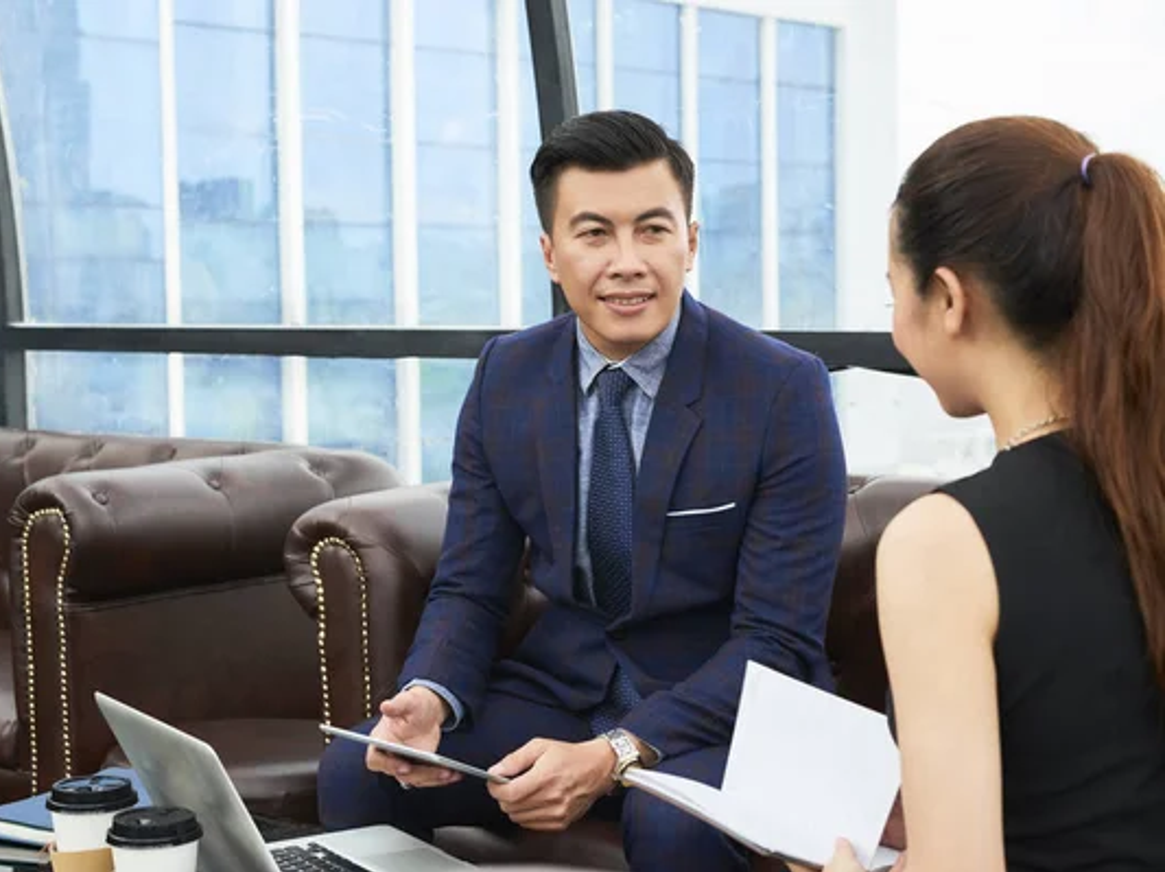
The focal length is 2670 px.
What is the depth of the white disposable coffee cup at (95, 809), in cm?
292.2
